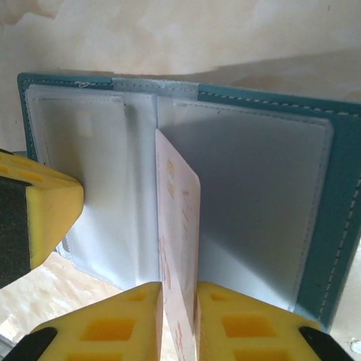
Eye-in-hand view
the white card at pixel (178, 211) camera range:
9.8 cm
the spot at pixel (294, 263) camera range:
11.0 cm
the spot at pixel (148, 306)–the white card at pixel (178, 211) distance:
3.4 cm
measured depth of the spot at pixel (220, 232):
12.0 cm
